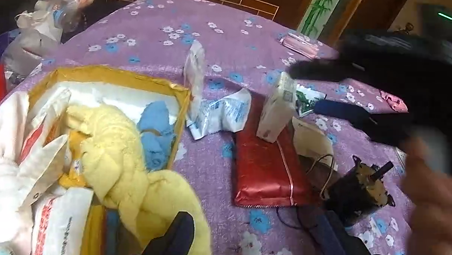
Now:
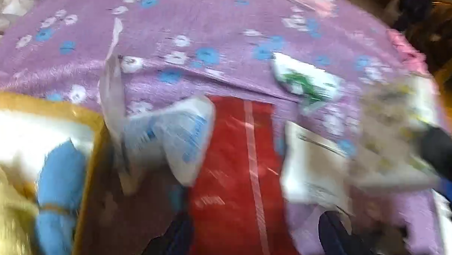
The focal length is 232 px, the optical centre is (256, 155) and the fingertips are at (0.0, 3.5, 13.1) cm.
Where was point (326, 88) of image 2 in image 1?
[315, 100]
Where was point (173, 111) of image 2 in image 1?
[224, 99]
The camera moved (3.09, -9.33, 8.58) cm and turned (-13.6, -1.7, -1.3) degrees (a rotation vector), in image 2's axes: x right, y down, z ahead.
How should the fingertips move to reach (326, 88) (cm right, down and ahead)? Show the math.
Same point in image 1: (315, 100)
Lens distortion: small
With the camera's turn undone = (315, 100) rotated by (13.6, 1.7, 1.3) degrees = (330, 38)
Parallax in y = 38 - 88 = -50 px
Pixels from centre = 38 - 155 = -117 px
Depth = (focal length * move down - pixels from centre * move ahead) / parallax = (232 * (-9.33) - (-117) * 8.58) / (-50) = (-2164.56 - (-1003.86)) / (-50) = -1160.7 / (-50) = 23.2 cm
Right of the camera ~ 7.5 cm
Down from the camera ~ -7.2 cm
Offset = (right, down, depth) - fingertips = (7.5, -7.2, 23.2) - (0.0, 3.5, 13.1) = (7.5, -10.7, 10.1) cm
Between the fingers? no
